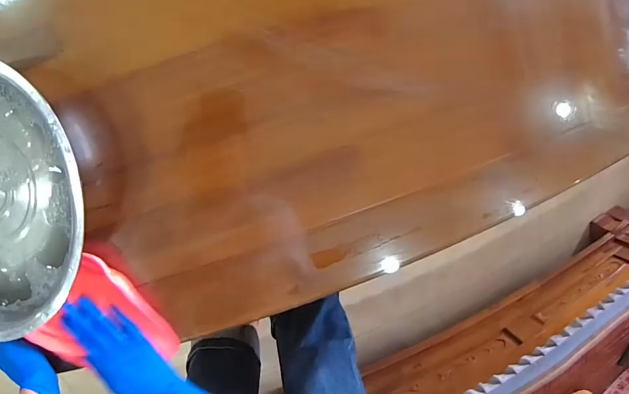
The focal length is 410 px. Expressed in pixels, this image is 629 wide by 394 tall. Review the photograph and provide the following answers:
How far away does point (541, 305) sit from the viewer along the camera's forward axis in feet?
3.399

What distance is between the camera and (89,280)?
15.72 inches

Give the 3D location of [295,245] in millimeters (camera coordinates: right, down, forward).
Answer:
(-22, 55, 470)

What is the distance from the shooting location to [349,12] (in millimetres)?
436

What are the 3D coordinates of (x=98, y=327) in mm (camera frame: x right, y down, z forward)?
(-248, 154, 409)

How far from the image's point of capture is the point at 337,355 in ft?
2.161

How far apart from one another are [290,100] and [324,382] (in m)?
0.422

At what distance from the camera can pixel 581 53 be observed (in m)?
2.279

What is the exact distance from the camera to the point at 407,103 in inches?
19.04

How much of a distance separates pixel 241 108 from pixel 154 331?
0.898 feet

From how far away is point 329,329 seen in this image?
0.720 meters

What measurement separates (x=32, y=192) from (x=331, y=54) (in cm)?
36.3

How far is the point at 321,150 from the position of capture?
0.459 meters

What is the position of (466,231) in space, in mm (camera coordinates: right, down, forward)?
(208, 46, 528)

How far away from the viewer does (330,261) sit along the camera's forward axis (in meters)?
0.482
